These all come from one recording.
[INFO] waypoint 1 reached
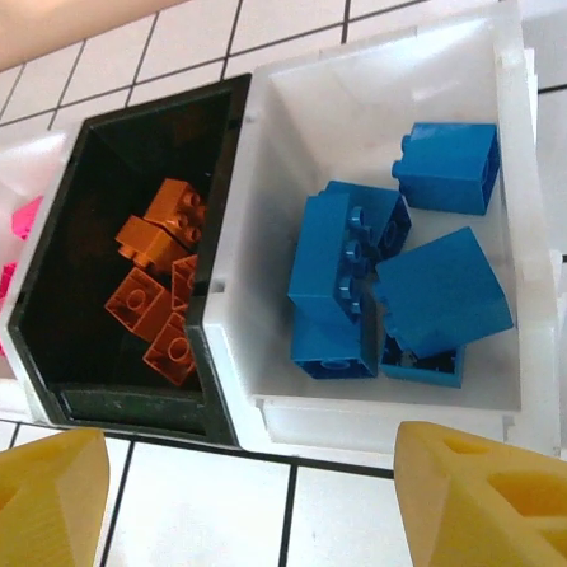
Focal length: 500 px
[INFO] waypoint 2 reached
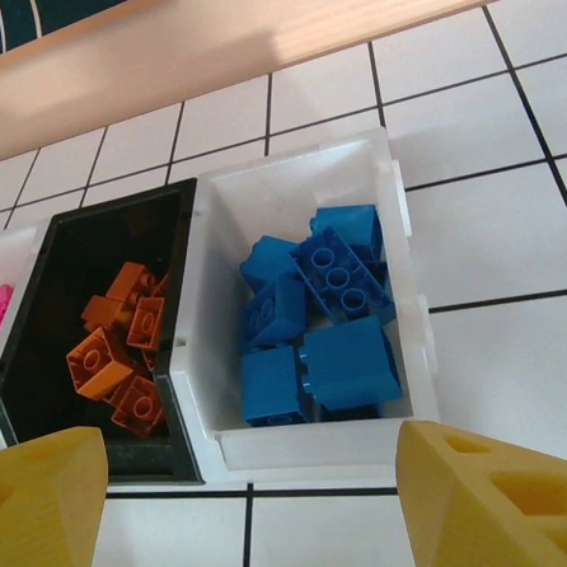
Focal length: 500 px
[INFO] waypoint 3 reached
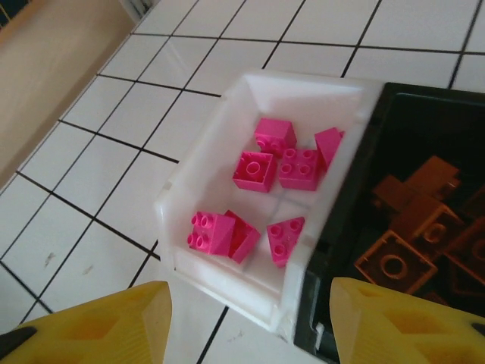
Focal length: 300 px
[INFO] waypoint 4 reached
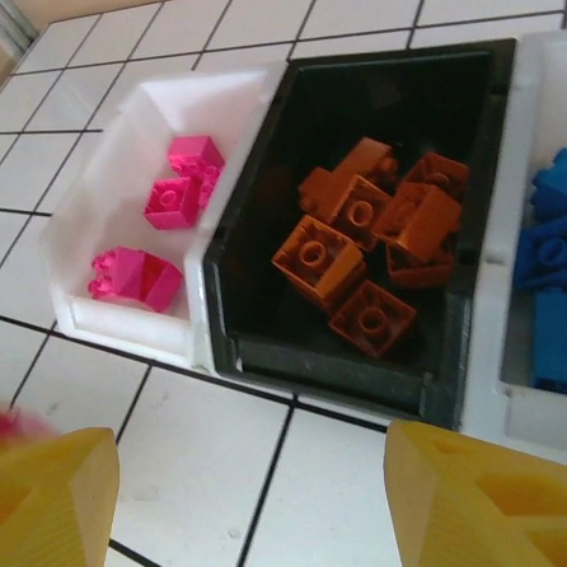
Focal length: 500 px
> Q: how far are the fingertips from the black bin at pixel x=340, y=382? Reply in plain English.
14.4cm away.
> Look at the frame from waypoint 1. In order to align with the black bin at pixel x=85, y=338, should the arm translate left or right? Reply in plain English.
I'd say left.
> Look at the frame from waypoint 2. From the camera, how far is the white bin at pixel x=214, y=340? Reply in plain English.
Approximately 27.6cm.
